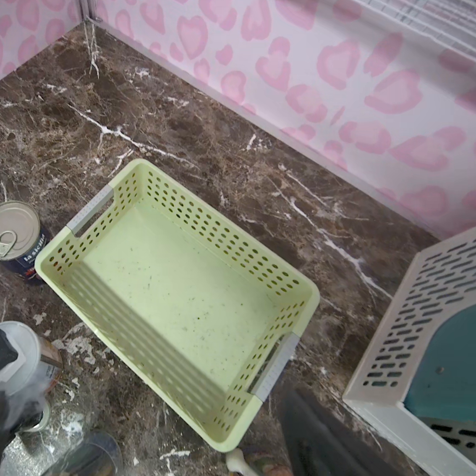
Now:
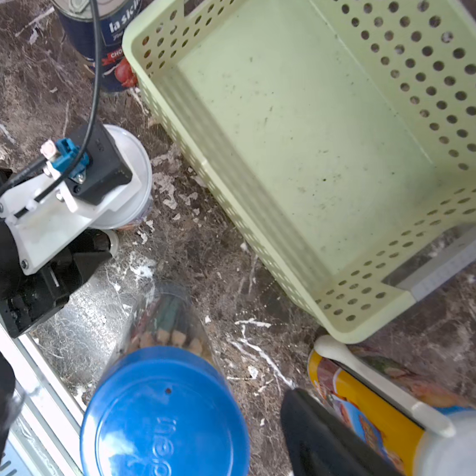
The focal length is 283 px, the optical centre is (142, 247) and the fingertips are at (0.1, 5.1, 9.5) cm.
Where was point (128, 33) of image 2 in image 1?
[38, 259]
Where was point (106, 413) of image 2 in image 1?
out of view
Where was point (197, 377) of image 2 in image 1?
out of view
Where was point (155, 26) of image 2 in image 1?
[56, 250]
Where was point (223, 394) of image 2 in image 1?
out of view
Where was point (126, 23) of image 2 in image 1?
[36, 254]
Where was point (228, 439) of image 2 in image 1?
out of view
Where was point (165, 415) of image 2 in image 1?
out of view
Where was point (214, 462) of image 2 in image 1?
out of view
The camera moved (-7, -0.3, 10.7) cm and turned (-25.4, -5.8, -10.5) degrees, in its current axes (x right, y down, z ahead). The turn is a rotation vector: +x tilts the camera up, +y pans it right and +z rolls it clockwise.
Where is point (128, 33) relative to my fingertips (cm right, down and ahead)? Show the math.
In image 1: (38, 259)
Lens distortion: small, but non-square pixels can throw off triangulation
Estimated depth: about 22.3 cm
Right of the camera: about -1.1 cm
Down from the camera: about -15.7 cm
From the fingertips = (right, down, depth) - fingertips = (-1.1, -15.7, 22.3) - (0.1, 5.1, 9.5) = (-1.2, -20.8, 12.8) cm
Between the fingers? no
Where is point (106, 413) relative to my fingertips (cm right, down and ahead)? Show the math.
In image 1: out of view, so can't triangulate
Estimated depth: about 11.3 cm
Right of the camera: about -1.4 cm
Down from the camera: about 6.2 cm
From the fingertips = (right, down, depth) - fingertips = (-1.4, 6.2, 11.3) - (0.1, 5.1, 9.5) = (-1.5, 1.1, 1.8) cm
Between the fingers? no
